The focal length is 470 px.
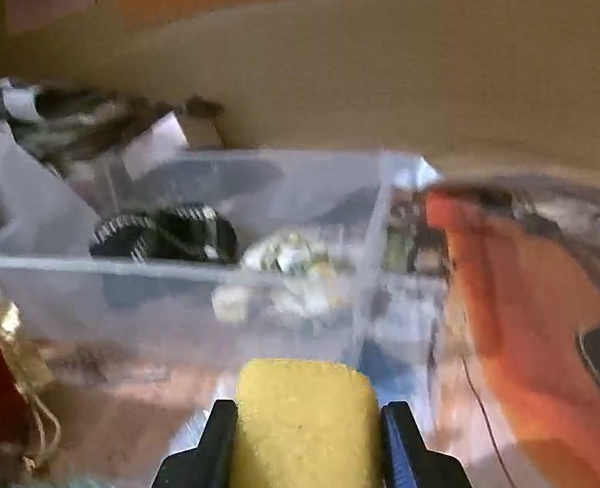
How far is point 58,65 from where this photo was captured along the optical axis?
482 millimetres

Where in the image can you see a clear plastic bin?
(183, 292)

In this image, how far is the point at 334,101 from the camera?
1.407 ft

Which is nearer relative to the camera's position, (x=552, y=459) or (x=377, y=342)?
(x=552, y=459)

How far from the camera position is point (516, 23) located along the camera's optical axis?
343mm

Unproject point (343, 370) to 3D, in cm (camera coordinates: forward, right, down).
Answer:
(11.4, 1.1, 3.1)

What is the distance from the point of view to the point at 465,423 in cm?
20.8

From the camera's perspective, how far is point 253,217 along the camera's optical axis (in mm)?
408

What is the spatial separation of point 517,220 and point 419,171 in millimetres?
102

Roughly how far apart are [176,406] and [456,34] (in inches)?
14.08

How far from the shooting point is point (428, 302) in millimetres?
301

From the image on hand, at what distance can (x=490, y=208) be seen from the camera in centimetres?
42.5

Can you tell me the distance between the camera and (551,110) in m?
0.369

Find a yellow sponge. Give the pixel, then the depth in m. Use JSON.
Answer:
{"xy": [306, 484], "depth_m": 0.089}

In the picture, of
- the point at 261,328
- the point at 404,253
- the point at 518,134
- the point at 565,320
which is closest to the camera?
the point at 261,328

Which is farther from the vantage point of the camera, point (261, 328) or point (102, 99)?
point (102, 99)

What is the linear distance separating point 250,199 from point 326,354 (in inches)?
7.97

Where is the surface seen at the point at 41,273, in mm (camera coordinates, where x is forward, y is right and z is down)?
(254, -154, 14)

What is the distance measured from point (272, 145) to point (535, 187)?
25.8 centimetres
